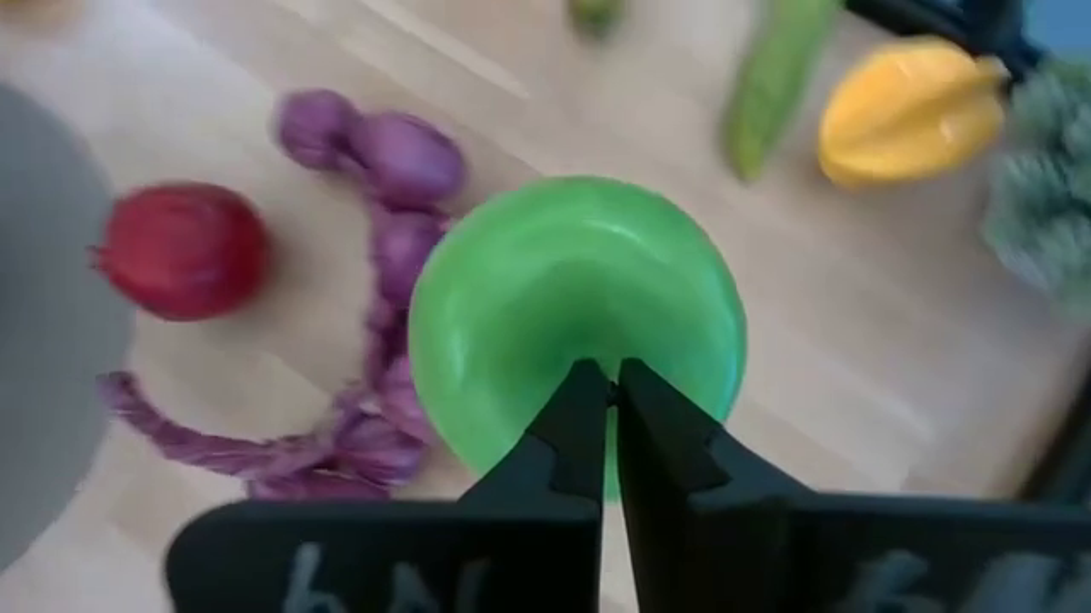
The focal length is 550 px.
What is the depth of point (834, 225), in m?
0.326
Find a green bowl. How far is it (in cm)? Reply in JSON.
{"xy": [577, 273], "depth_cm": 11.0}
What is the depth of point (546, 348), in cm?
11.1
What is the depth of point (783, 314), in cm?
32.2
